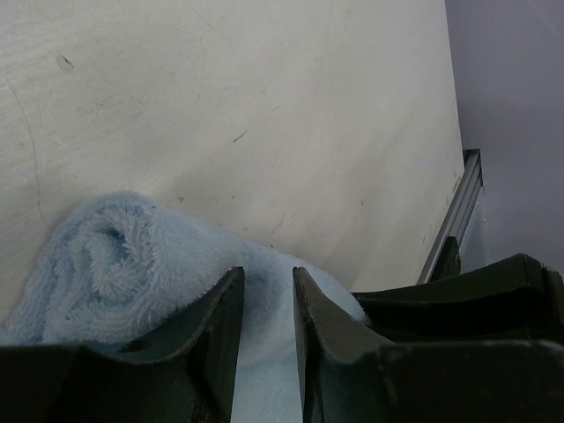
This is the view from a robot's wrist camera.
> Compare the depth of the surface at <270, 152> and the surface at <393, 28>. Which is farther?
the surface at <393, 28>
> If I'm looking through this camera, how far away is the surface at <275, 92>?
7.8 in
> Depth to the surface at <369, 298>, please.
7.9 in
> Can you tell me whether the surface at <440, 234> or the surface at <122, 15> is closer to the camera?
the surface at <122, 15>
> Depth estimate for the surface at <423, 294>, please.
7.3 in
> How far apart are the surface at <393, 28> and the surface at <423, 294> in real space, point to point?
9.9 in
